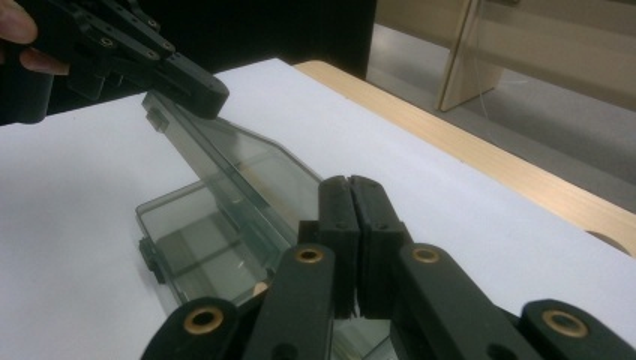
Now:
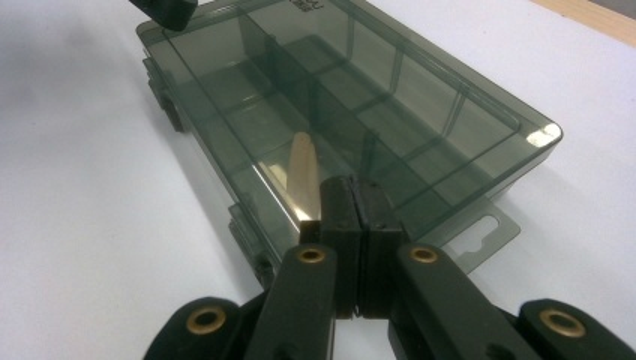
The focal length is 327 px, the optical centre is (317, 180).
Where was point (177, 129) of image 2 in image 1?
[160, 282]
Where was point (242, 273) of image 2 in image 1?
out of view
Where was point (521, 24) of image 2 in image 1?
[430, 169]
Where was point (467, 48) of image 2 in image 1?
[390, 193]
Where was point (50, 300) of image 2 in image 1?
out of view
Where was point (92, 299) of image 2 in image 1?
out of view
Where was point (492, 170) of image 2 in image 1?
hidden
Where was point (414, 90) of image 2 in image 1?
hidden
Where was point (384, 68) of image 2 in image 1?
hidden
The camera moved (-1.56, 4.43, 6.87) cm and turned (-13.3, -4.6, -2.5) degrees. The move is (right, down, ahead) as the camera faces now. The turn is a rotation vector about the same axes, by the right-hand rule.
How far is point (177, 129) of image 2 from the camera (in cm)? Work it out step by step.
Same point in image 1: (160, 282)
Lens distortion: small
With the camera's turn undone = (160, 282) rotated by (13.3, 4.6, 2.5) degrees = (194, 195)
Disparity in y = 195 − 129 = 66 px
Pixels from centre = 195 − 180 = 15 px
Depth = (focal length × move down − pixels from centre × move ahead) / disparity = (327 × 4.43 − 15 × 6.87) / 66 = (1448.61 − 103.05) / 66 = 1345.56 / 66 = 20.4 cm
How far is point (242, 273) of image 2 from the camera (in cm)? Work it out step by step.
Same point in image 1: out of view, so can't triangulate
Depth ≈ 15.3 cm
